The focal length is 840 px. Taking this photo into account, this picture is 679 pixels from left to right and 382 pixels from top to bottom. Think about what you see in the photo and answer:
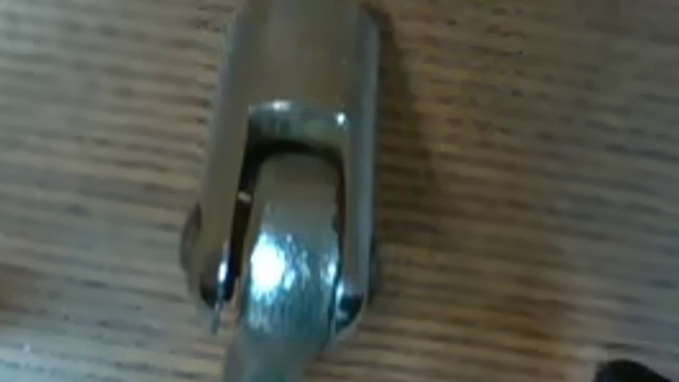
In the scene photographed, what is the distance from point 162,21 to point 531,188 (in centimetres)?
4.8

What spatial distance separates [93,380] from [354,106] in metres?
0.056

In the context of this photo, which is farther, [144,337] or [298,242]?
[144,337]

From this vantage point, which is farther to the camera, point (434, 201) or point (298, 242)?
point (434, 201)

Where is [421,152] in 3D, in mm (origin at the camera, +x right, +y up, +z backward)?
(9, 5, -102)

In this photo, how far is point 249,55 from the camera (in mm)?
82

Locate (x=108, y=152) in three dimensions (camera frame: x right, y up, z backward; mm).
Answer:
(-28, 5, -99)

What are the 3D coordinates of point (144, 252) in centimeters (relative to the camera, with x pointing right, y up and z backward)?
(-2.5, -0.8, -10.3)

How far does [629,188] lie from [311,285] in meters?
0.050

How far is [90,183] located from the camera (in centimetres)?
10.0

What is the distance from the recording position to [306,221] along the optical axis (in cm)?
7.1

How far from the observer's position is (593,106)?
10.1cm

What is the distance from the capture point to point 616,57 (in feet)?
0.326

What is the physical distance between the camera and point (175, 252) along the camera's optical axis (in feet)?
0.340

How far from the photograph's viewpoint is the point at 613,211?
10.6 centimetres

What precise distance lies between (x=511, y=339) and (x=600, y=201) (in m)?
0.021

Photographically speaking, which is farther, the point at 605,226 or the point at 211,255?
the point at 605,226

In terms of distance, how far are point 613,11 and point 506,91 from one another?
1.4cm

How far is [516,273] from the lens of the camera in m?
0.108

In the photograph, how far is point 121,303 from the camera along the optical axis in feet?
0.347
